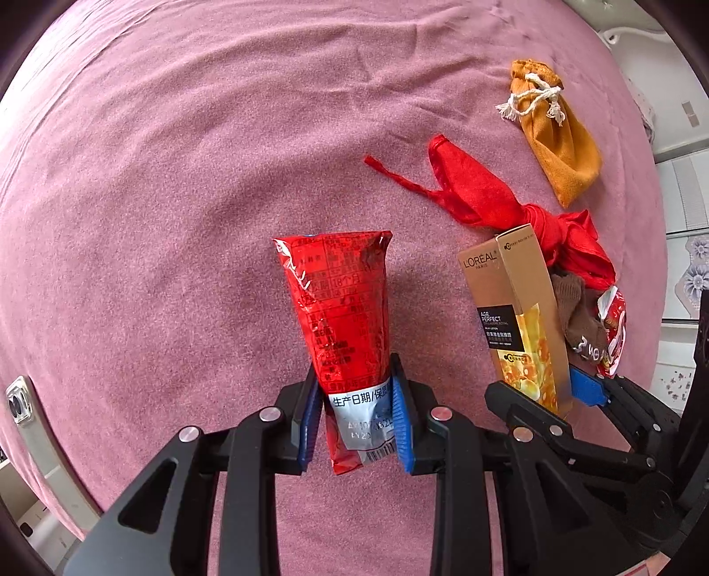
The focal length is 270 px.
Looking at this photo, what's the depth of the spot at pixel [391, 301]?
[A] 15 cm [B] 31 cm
A
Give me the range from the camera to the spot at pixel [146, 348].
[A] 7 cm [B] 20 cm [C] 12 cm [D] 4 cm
C
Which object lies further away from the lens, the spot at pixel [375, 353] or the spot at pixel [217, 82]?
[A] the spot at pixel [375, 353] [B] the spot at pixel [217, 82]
B
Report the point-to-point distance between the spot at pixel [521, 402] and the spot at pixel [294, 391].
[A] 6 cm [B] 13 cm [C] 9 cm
C
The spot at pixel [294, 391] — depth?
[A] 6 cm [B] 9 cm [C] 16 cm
B
